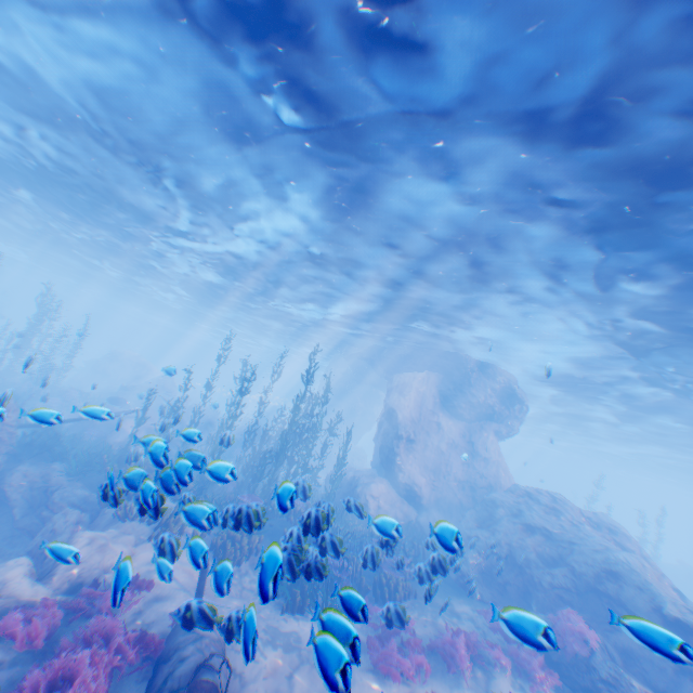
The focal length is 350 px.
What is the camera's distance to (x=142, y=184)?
15766 mm

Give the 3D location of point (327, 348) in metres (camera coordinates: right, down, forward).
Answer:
(-2.11, 0.18, 38.53)

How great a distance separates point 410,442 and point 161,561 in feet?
54.4

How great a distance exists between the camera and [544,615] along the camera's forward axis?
36.7ft

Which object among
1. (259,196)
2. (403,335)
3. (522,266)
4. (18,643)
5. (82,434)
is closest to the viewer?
(18,643)

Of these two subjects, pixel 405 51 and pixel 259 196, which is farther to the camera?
pixel 259 196

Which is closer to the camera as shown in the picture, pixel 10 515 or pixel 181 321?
pixel 10 515

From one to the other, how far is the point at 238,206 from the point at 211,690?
1501 cm

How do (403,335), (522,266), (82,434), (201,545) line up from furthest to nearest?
(403,335) → (82,434) → (522,266) → (201,545)

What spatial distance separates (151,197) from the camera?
16750mm

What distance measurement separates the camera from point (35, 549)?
1048 centimetres

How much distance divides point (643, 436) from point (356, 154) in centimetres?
3614

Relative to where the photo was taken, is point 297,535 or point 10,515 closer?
point 297,535

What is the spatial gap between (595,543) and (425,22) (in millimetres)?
18234

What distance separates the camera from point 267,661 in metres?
7.91

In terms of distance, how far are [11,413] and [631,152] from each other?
875 inches

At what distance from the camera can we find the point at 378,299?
19.9 m

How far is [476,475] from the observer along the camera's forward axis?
21016 mm

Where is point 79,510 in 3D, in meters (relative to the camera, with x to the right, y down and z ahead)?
(-8.87, 5.45, 11.52)

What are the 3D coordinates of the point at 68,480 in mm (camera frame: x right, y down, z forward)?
(-11178, 5382, 13945)

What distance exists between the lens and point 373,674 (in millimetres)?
8594

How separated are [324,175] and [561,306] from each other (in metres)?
10.7

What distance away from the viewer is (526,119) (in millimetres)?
7391
